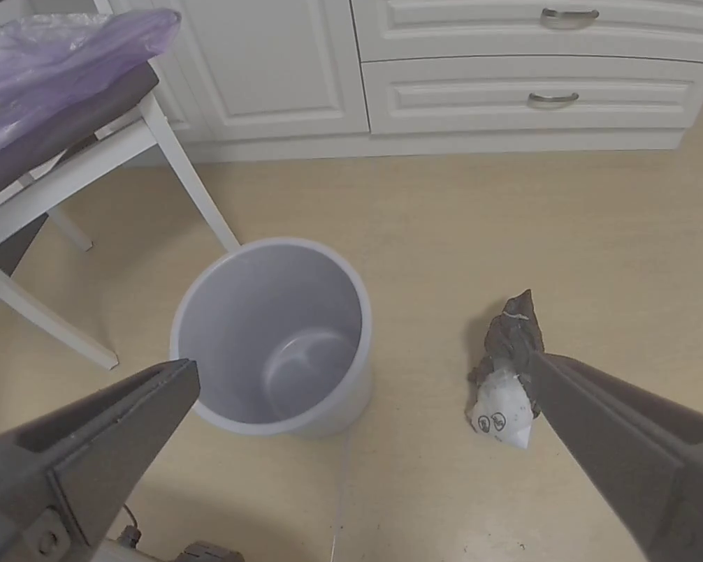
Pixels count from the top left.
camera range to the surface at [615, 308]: 557 mm.
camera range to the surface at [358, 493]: 504 mm.
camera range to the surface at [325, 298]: 515 mm.
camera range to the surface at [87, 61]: 312 mm.
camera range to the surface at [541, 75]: 574 mm.
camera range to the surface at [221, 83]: 680 mm.
